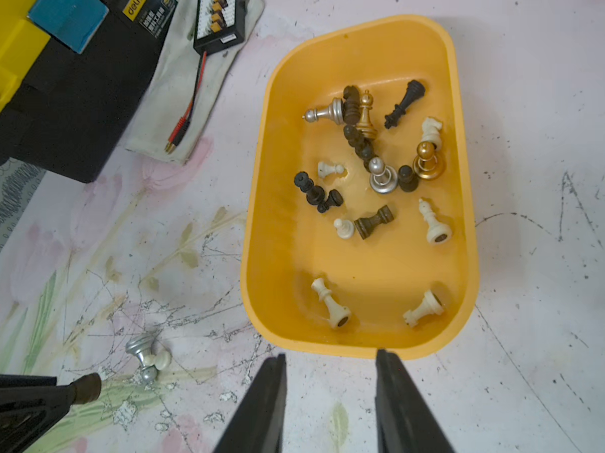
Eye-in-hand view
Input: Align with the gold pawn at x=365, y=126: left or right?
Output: Right
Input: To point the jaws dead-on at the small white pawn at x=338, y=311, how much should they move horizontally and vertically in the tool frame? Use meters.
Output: Right 0.009m, down 0.115m
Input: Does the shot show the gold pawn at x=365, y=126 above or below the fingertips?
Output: Above
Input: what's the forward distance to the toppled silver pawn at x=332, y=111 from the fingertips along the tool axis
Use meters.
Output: Approx. 0.257m
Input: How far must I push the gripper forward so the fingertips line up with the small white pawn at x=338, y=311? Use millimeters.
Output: Approx. 130mm
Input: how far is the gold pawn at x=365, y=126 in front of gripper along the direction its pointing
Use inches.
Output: Approx. 9.1in
